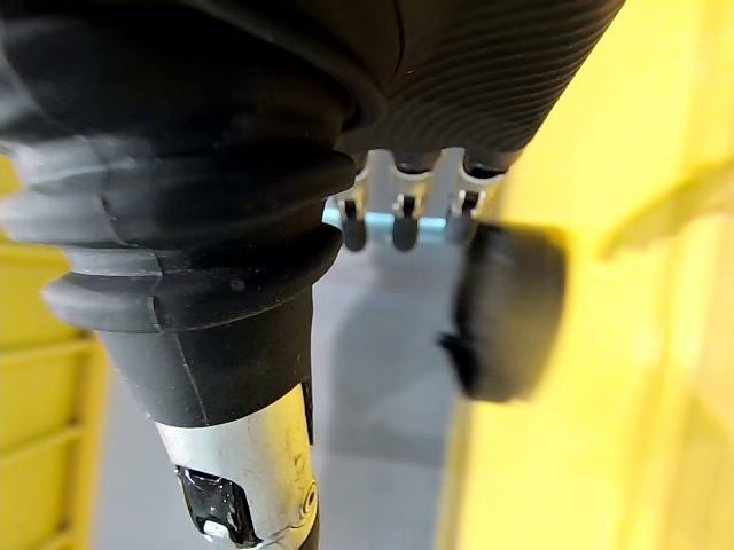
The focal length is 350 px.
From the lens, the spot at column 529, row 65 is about 70 mm away.
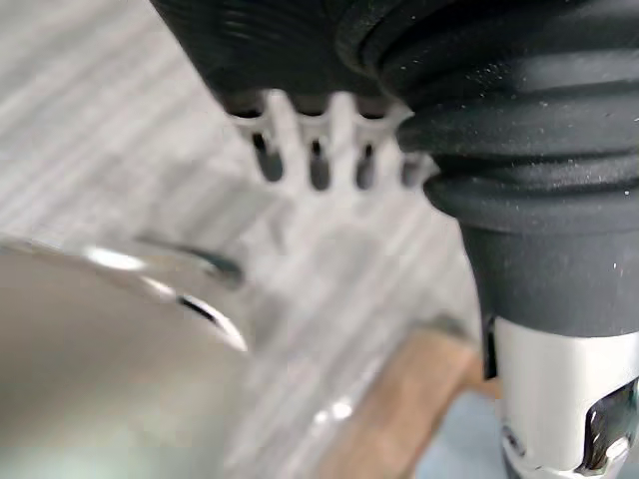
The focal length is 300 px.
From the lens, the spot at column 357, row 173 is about 157 mm away.
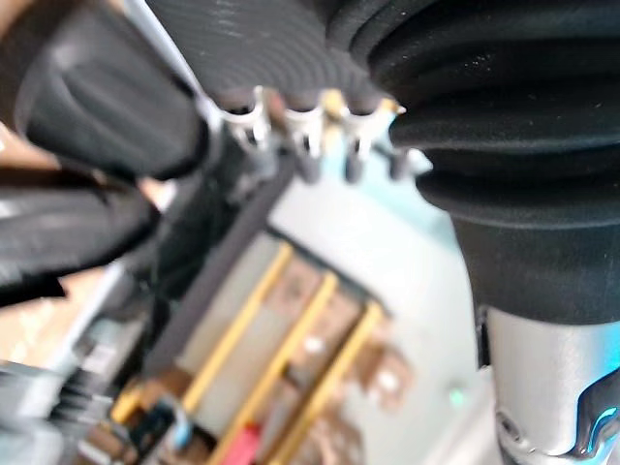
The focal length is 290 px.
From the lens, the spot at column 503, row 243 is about 60 mm away.
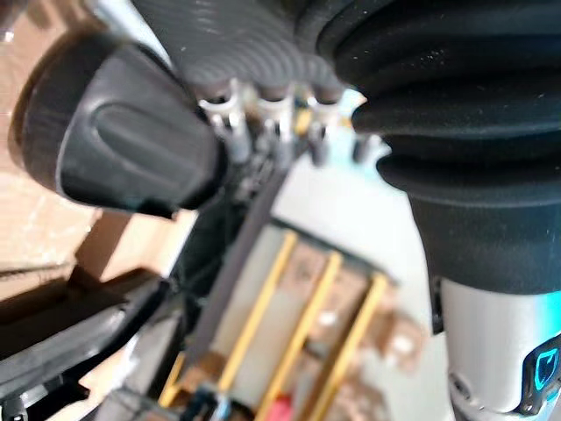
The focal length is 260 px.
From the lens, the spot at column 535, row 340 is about 61 mm away.
